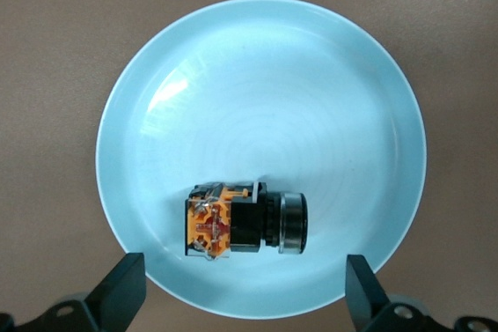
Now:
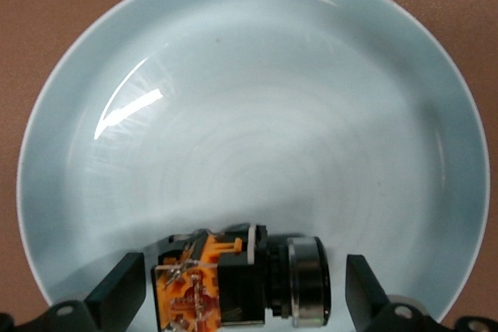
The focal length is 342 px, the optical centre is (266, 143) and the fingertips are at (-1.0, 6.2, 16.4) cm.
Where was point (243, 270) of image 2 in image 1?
[249, 207]
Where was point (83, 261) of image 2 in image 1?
[132, 200]
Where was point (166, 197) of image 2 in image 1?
[195, 156]
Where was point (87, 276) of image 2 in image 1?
[134, 213]
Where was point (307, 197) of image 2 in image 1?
[297, 166]
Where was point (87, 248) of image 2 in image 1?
[135, 191]
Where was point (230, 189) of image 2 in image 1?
[241, 155]
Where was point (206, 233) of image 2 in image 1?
[222, 185]
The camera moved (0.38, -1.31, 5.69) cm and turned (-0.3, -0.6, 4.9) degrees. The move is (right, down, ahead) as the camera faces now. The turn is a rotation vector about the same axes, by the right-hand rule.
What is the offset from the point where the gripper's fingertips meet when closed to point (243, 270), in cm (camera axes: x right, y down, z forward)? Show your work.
Match in image 1: (249, 207)
Lens distortion: small
With the camera's turn undone = (249, 207) rotated by (0.3, 0.6, -4.9) degrees = (258, 206)
Parallax in y = 206 - 270 = -64 px
Pixels from centre = 206 - 143 = 63 px
Depth = (focal length * move down - pixels from centre * move ahead) / parallax = (342 * (-1.31) - 63 * 5.69) / (-64) = (-448.02 - 358.47) / (-64) = -806.49 / (-64) = 12.6 cm
Right of the camera = (x - centre x) * depth / focal length = (243 - 266) * 12.6 / 342 = -0.8 cm
Down from the camera = (y - centre y) * depth / focal length = (270 - 143) * 12.6 / 342 = 4.7 cm
From the fingertips = (right, down, depth) - fingertips = (-0.8, 4.7, 12.6) - (-1.0, 6.2, 16.4) = (0.2, -1.5, -3.8) cm
Between the fingers? no
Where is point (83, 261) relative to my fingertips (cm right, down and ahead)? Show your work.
Match in image 1: (132, 200)
Lens distortion: small
With the camera's turn undone = (132, 200) rotated by (0.3, 0.6, -4.9) degrees = (141, 209)
Parallax in x = 141 - 83 = 58 px
Pixels from centre = 141 - 266 = -125 px
Depth = (focal length * move right - pixels from centre * move ahead) / parallax = (342 * 0.38 - (-125) * 5.69) / 58 = (129.96 - (-711.25)) / 58 = 841.21 / 58 = 14.5 cm
Right of the camera = (x - centre x) * depth / focal length = (83 - 266) * 14.5 / 342 = -7.8 cm
Down from the camera = (y - centre y) * depth / focal length = (261 - 143) * 14.5 / 342 = 5.0 cm
From the fingertips = (right, down, depth) - fingertips = (-7.8, 5.0, 14.5) - (-1.0, 6.2, 16.4) = (-6.8, -1.2, -1.9) cm
Between the fingers? no
